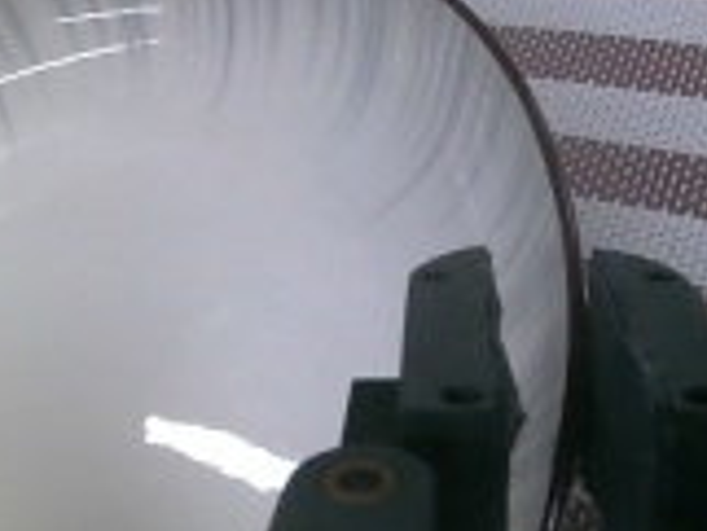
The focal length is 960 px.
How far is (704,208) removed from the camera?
141mm

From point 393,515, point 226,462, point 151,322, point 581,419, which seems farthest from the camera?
point 151,322

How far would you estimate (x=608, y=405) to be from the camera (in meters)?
0.08

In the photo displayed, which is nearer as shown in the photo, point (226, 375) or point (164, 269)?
point (226, 375)

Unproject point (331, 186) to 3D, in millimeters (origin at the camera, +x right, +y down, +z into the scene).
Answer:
(-3, -13, 156)

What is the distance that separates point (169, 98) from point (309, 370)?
67mm

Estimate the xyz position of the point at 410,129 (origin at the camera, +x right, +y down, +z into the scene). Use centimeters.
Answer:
(0.9, -2.0, 13.7)

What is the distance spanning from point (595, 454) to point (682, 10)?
104 millimetres

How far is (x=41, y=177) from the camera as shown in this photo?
0.614ft

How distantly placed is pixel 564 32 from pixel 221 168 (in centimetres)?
6.6

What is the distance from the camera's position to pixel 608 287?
9.0 centimetres

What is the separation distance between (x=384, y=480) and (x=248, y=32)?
0.12m

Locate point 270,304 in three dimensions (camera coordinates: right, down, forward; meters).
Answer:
(-0.013, 0.006, 0.152)

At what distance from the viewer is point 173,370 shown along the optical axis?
0.15 m

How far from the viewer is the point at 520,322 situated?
0.10 meters

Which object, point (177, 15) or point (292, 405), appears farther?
point (177, 15)

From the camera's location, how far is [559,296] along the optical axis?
0.306 feet

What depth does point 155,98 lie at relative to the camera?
0.18 metres

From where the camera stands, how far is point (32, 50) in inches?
7.39

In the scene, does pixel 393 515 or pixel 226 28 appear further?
pixel 226 28

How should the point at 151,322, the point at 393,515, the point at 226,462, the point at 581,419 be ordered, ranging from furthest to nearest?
1. the point at 151,322
2. the point at 226,462
3. the point at 581,419
4. the point at 393,515

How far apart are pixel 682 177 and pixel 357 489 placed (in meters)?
0.10

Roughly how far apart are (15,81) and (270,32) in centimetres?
5.5
